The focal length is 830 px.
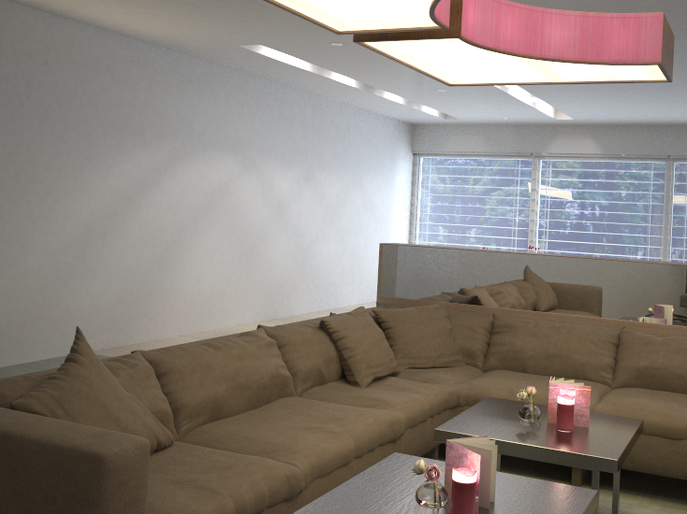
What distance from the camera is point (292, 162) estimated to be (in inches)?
355

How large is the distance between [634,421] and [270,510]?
159 centimetres

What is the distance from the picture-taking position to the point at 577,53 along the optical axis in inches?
138

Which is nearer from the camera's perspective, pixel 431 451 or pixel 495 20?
pixel 495 20

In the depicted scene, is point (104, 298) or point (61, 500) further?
point (104, 298)

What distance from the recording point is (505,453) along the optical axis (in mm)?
2968

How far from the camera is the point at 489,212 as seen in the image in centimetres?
1159

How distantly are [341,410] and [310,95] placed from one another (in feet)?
20.9

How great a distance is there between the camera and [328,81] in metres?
8.34

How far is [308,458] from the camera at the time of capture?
2797mm

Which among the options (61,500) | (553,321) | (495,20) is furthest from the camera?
(553,321)

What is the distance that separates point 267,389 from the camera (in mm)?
3348

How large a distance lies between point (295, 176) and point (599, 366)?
5.43 meters

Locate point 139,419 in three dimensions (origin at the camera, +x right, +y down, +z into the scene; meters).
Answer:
(-0.62, 0.49, 2.58)

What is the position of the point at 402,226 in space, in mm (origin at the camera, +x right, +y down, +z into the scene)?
(853, -439, 11828)

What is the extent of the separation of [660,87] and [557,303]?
3866 mm

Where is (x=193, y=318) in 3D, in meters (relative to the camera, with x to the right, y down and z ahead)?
(-1.37, 0.55, 7.68)

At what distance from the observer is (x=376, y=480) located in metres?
2.47

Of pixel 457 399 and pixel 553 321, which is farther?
pixel 553 321

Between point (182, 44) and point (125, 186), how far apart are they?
1260 millimetres

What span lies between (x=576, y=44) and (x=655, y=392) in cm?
172

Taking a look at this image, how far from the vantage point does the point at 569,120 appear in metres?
10.3

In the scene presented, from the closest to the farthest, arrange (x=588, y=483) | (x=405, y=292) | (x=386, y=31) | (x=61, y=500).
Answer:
(x=61, y=500) < (x=386, y=31) < (x=588, y=483) < (x=405, y=292)
